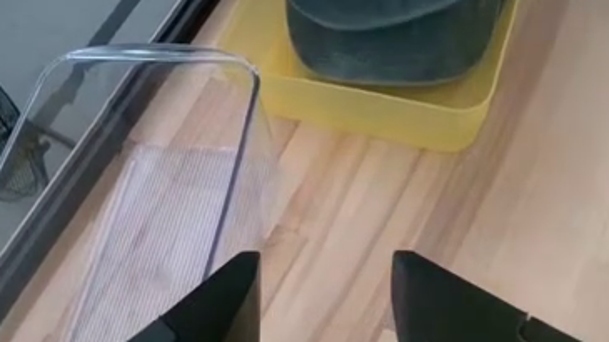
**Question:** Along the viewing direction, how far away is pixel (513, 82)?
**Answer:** 39.2 cm.

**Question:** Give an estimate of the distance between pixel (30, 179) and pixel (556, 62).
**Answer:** 39.9 cm.

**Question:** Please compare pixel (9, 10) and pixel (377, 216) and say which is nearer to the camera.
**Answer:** Pixel (377, 216).

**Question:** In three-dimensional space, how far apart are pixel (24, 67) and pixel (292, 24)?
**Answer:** 171.3 cm.

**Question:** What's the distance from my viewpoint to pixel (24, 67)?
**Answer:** 180.3 cm.

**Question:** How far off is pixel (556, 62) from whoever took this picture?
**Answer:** 39.1 cm.

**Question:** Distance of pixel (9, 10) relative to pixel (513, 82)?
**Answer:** 207.2 cm.

